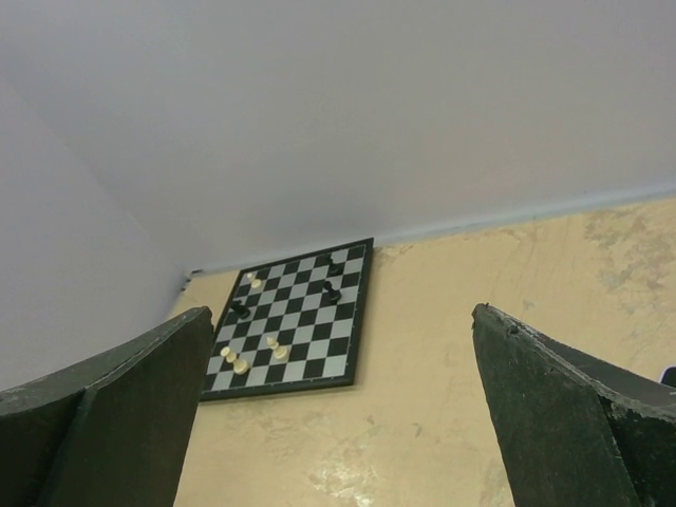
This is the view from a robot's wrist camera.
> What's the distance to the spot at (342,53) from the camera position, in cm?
Around 67.3 cm
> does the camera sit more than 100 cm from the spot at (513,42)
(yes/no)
No
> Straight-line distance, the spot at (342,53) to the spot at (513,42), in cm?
Around 23.7 cm
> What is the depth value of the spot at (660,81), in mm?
Around 592 mm
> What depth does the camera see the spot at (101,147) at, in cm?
Around 92.7 cm
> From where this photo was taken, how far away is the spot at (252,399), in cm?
Around 74.1 cm
